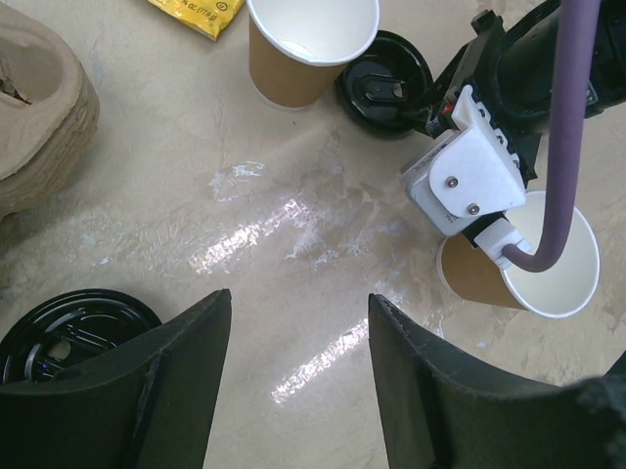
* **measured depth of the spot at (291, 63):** 23.9 cm
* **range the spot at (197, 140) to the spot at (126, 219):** 7.9 cm
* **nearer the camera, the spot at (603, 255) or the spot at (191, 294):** the spot at (191, 294)
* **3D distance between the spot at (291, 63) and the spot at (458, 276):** 20.1 cm
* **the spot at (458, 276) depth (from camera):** 30.4 cm
